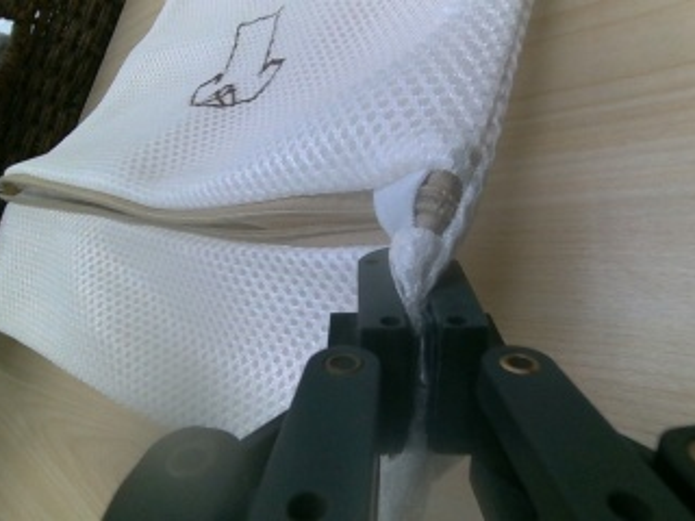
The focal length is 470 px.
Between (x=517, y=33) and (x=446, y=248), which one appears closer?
(x=446, y=248)

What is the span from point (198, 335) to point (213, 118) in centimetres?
10.4

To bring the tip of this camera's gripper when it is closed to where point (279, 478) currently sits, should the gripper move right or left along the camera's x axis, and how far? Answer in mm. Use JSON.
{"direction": "left", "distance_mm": 20}

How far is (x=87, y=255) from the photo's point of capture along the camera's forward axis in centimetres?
21.0

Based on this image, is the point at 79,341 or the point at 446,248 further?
the point at 79,341

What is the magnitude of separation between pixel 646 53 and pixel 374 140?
2.90 inches

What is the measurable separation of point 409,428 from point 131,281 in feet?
0.502

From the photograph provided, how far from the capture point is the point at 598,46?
0.127 meters

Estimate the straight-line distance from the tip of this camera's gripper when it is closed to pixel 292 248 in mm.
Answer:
59

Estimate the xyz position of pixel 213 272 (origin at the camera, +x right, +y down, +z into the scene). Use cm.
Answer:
(-4.9, 0.4, 17.5)

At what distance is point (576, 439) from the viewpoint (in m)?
0.053

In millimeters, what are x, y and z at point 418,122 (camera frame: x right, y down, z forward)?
(17, -33, 113)

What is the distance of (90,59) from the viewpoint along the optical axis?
412mm

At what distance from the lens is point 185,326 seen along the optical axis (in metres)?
0.177

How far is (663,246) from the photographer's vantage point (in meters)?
0.104

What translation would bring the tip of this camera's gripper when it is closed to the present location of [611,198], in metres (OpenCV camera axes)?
(0.053, -0.022, 0.002)

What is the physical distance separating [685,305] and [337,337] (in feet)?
0.248

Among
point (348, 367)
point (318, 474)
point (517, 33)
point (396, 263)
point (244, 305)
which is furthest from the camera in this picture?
point (244, 305)

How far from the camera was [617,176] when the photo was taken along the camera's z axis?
4.52 inches

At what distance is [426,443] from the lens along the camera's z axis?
3.26 inches

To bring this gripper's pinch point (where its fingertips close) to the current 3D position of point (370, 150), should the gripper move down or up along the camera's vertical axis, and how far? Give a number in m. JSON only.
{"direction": "up", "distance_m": 0.035}

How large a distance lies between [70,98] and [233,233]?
324 mm

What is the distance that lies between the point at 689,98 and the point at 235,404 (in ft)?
0.500

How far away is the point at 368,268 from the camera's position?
0.319 ft

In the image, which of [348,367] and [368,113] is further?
[368,113]

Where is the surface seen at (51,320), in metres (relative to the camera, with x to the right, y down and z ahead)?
(-0.135, 0.027, 0.218)

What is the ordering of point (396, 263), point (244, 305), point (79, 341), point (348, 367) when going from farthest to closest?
1. point (79, 341)
2. point (244, 305)
3. point (396, 263)
4. point (348, 367)
